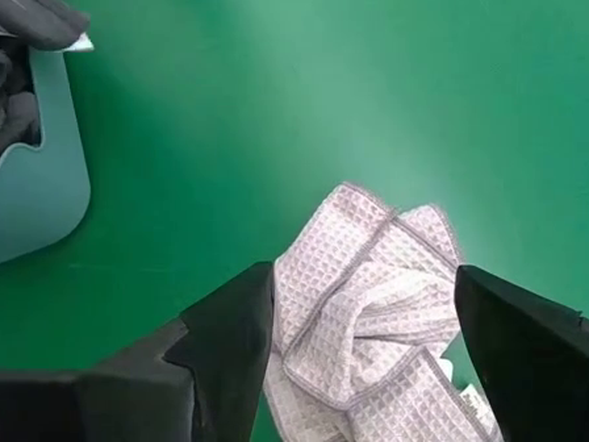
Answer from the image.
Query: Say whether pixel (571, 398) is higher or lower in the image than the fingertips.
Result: lower
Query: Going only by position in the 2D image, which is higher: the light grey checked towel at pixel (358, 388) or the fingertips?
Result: the fingertips
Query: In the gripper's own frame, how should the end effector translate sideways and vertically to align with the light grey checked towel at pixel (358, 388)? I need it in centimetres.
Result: 0.9 cm to the right; 14.7 cm down
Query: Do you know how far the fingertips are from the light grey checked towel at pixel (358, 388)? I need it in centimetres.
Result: 18.9 cm
